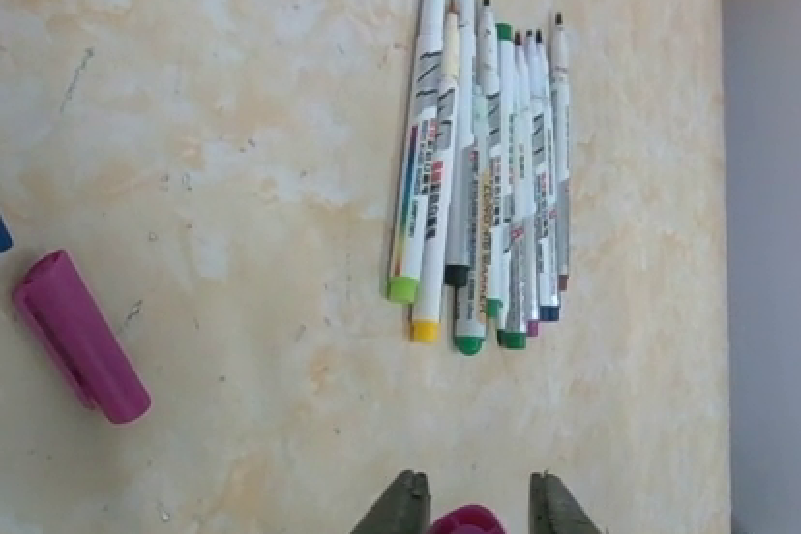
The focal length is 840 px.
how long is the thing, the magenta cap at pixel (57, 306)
Around 4.0 centimeters
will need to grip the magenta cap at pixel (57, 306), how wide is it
Around 1.4 centimeters
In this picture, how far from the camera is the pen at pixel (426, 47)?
Around 30.9 centimeters
